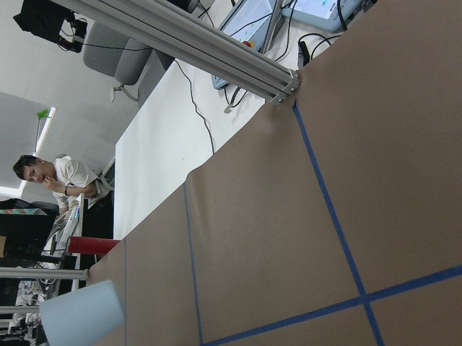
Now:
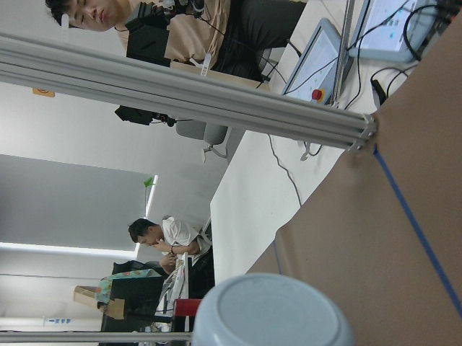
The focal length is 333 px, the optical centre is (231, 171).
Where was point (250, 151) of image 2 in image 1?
[167, 94]
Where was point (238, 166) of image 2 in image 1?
[153, 108]
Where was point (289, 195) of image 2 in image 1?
[203, 143]
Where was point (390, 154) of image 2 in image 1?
[307, 110]
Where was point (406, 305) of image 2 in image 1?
[298, 239]
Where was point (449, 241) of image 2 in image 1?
[341, 188]
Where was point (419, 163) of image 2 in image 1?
[330, 120]
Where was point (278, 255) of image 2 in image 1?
[187, 196]
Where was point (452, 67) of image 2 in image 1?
[372, 39]
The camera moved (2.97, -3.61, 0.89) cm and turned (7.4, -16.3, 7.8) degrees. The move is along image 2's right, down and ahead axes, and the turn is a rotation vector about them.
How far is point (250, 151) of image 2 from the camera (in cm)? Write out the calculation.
Same point in image 1: (167, 94)
Lens distortion: small
With the camera's turn undone = (167, 94) rotated by (-7.4, 16.3, -7.8) degrees = (256, 142)
Parallax in y = 142 - 151 = -9 px, too small to triangulate
Depth ≈ 143.3 cm
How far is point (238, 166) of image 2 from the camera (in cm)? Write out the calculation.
Same point in image 1: (153, 108)
Lens distortion: small
With the camera's turn undone = (153, 108) rotated by (-7.4, 16.3, -7.8) degrees = (245, 157)
Parallax in y = 157 - 166 = -9 px, too small to triangulate
Depth ≈ 154.5 cm
